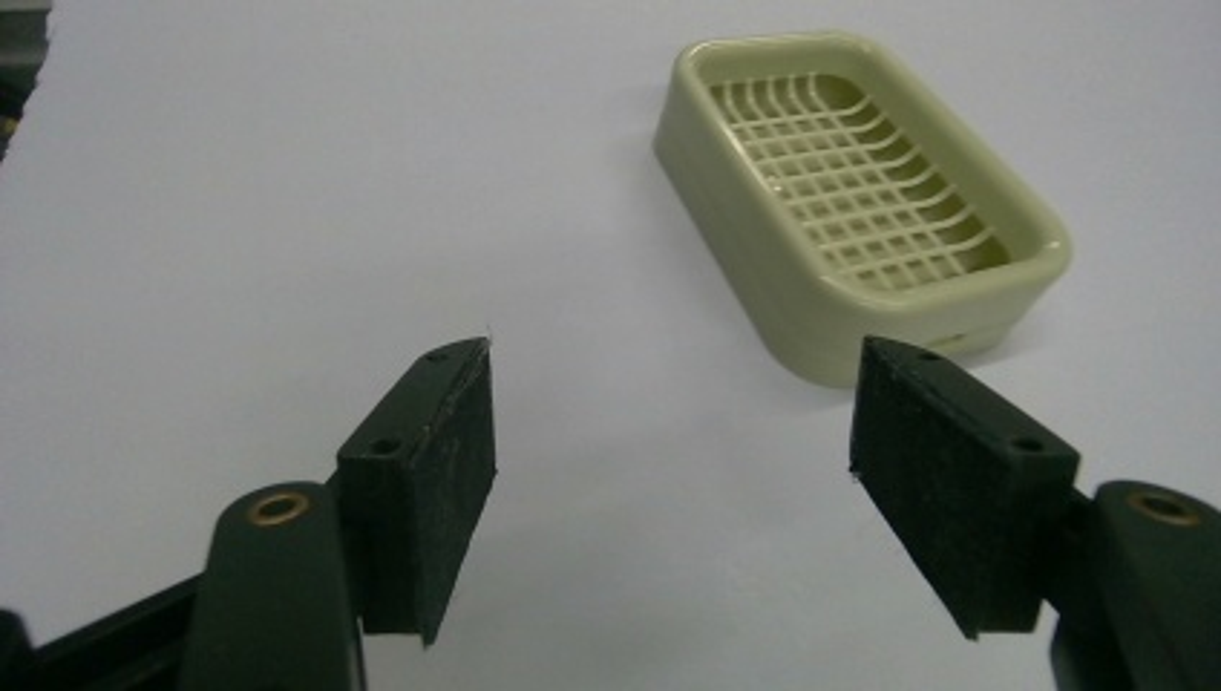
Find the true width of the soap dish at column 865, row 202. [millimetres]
132
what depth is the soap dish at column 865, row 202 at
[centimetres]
19.9
